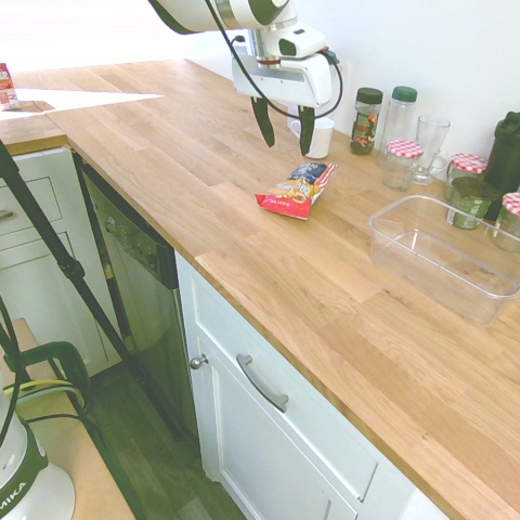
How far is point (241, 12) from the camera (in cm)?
54.2
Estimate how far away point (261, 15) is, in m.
0.55
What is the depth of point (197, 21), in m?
0.57
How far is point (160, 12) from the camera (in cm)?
56.4
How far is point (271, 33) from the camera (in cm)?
63.4
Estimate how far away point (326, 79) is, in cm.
66.7
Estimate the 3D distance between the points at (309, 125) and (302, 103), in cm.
4.8
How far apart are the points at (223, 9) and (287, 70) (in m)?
0.16
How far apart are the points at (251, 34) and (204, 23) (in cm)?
9.5
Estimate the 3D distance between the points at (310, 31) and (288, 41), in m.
0.05
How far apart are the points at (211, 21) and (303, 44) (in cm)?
13.6
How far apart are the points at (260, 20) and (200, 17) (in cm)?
8.3
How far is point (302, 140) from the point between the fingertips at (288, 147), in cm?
5.7
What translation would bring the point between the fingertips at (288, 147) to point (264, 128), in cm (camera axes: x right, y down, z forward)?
-4.5, -3.5, -0.7
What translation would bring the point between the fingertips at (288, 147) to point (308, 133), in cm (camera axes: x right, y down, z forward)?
3.8, -1.1, -5.4
